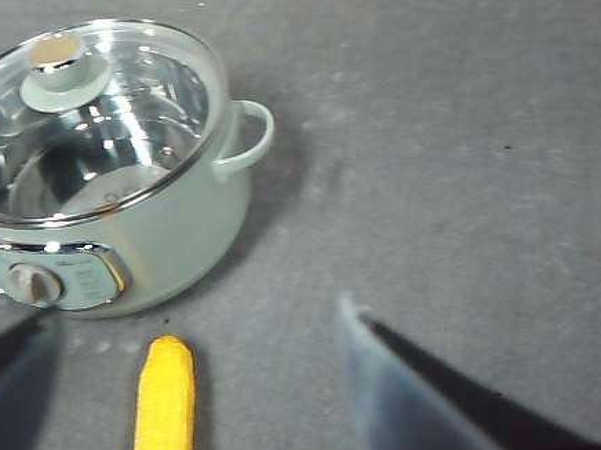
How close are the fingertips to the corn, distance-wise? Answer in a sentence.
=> The Euclidean distance from the gripper fingertips to the corn is 31.2 centimetres.
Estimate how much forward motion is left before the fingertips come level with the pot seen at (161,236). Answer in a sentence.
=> Projected onto the approach axis, the distance from the fingertips to the pot comes to 29.8 centimetres.
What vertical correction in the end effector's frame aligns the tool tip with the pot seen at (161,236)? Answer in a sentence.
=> For the arm to point straight at the pot seen at (161,236), its up/down shift in gripper coordinates is 11.2 centimetres down.
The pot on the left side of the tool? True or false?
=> True.
